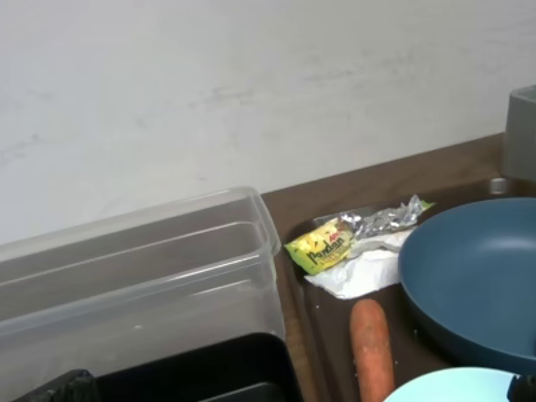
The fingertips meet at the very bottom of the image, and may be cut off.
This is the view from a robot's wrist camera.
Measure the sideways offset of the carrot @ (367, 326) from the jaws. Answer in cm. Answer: Right 4.4 cm.
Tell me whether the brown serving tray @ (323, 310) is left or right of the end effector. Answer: Right.
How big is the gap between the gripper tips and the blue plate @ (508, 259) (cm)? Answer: 34.2 cm.
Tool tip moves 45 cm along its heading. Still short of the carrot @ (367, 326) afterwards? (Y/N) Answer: N.
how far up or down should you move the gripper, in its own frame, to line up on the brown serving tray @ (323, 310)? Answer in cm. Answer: Down 14.7 cm.
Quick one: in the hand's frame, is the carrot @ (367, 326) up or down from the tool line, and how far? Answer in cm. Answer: Down 12.2 cm.
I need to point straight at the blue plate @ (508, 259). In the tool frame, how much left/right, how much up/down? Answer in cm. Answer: Right 17.9 cm, down 11.2 cm.
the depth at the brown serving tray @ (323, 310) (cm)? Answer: 37.8 cm.
